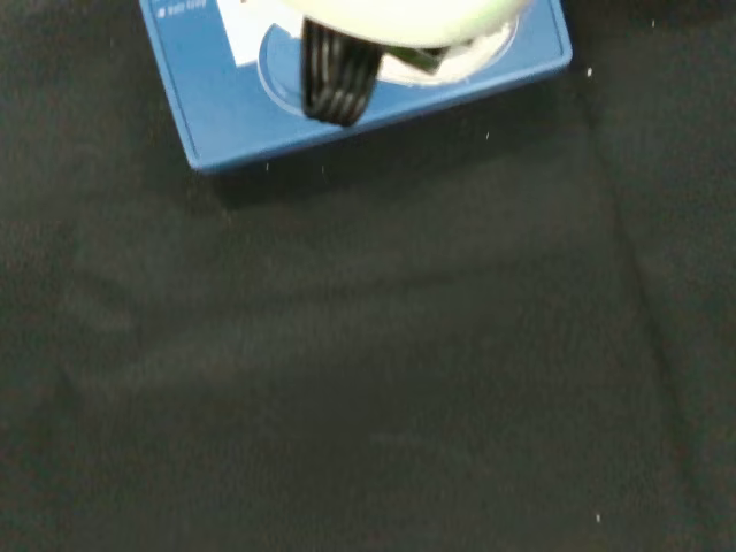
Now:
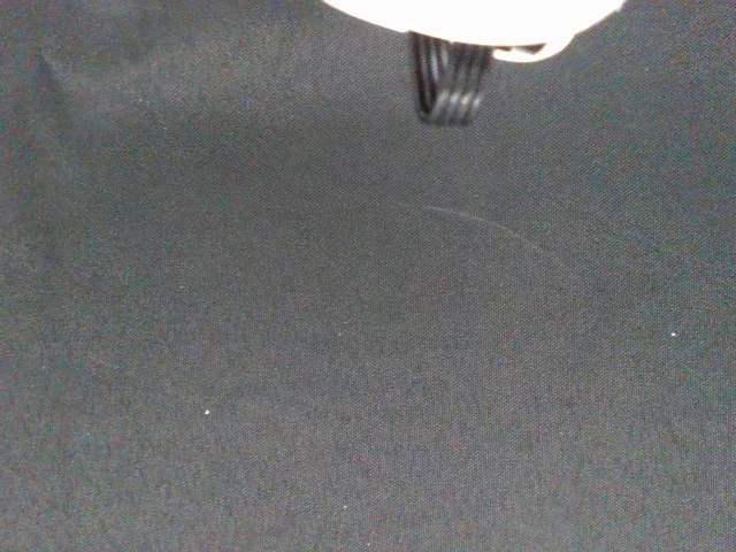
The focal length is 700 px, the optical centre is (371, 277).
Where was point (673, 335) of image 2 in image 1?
[594, 515]
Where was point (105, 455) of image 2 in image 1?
out of view
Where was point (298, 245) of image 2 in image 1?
[269, 485]
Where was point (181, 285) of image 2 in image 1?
[173, 537]
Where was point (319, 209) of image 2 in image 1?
[283, 451]
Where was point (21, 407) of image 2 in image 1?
out of view
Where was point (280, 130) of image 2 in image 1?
[247, 393]
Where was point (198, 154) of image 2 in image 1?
[184, 423]
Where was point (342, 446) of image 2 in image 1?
out of view
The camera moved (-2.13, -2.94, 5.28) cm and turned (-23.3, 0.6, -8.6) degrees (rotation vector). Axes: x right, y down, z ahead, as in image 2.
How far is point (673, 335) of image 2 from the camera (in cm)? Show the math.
In image 1: (594, 515)
Lens distortion: small
Without the rotation = (594, 515) rotated by (23.3, -0.6, 8.6) degrees = (558, 250)
Disparity in x = 558 - 673 = -115 px
Pixels from centre = 558 - 371 = 187 px
Depth = (focal length * move right - pixels from centre * move ahead) / disparity = (700 * (-2.13) - 187 * 5.28) / (-115) = (-1491 - 987.36) / (-115) = -2478.36 / (-115) = 21.6 cm
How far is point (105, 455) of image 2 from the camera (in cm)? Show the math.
In image 1: out of view, so can't triangulate
Depth ~ 22.7 cm
